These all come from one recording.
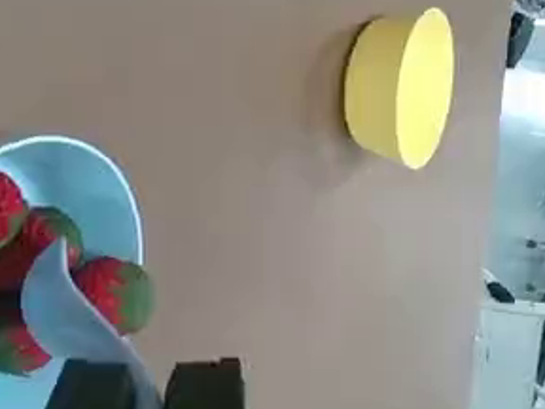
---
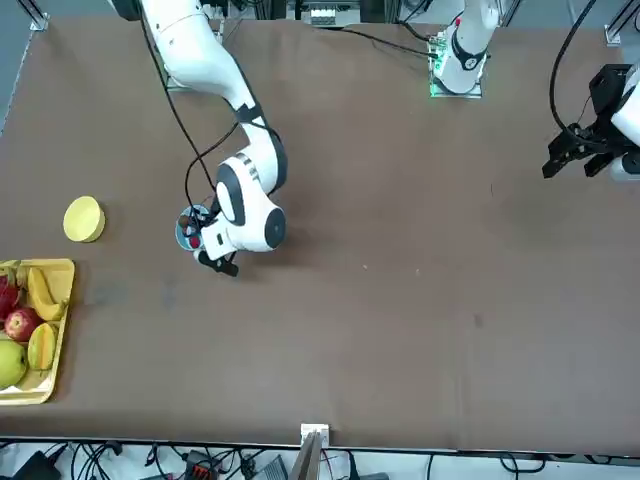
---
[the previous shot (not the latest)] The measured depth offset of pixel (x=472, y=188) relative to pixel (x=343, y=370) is 10 inches.
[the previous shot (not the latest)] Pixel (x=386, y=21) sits 21 inches from the camera.
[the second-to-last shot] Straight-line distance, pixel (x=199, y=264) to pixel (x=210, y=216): 1 inch.
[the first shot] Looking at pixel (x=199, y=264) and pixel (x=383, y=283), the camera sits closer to pixel (x=199, y=264).
